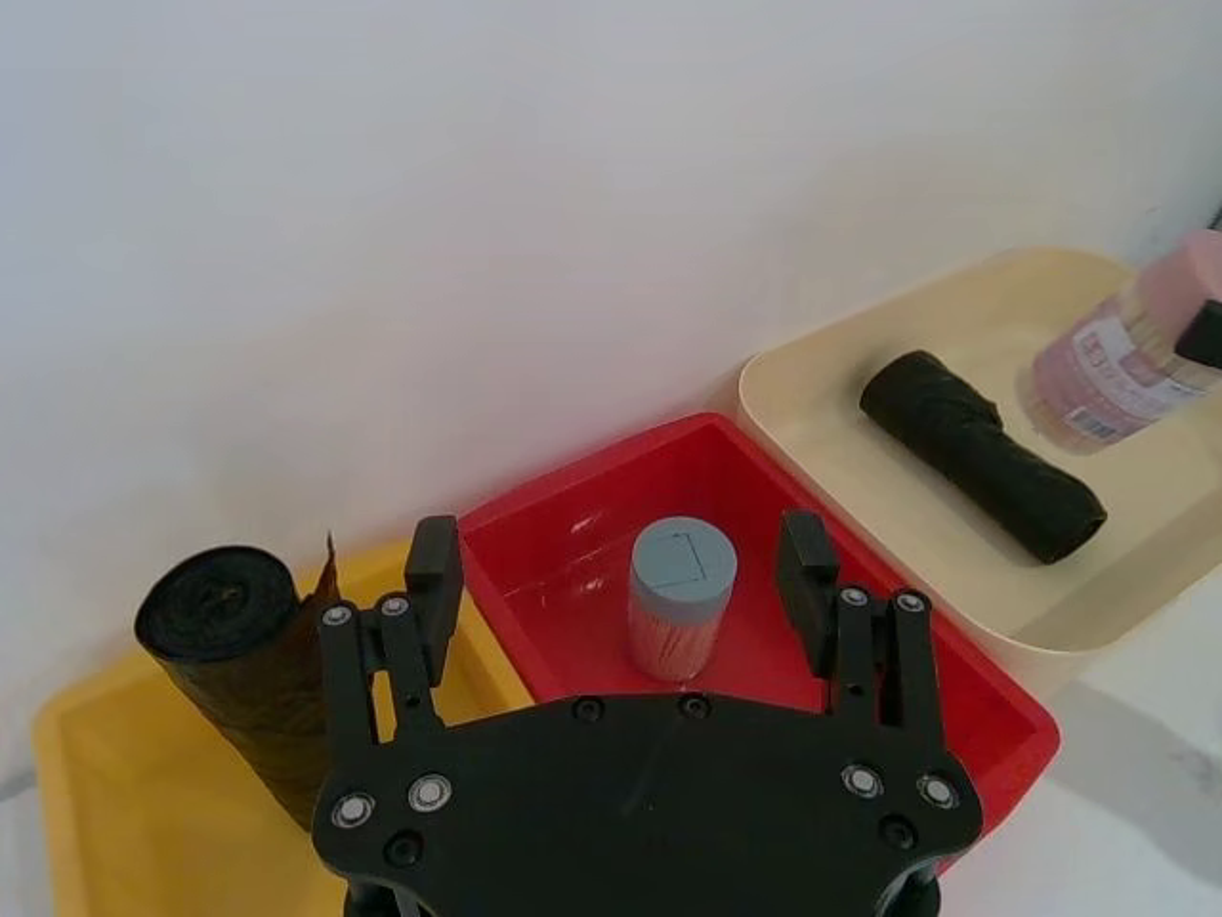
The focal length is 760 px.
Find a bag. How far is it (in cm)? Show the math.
Location: (980, 451)
Endpoints: (881, 369), (1085, 542)
Apparent size = √((1085 − 881)² + (542 − 369)²) = 267 px
Physical size ≈ 17.3 cm
Depth = focal length × physical size / apparent size = 760 × 17.3 / 267 = 49.2 cm
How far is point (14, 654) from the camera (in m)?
0.323
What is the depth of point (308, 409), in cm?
32.7
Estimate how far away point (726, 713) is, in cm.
11.0
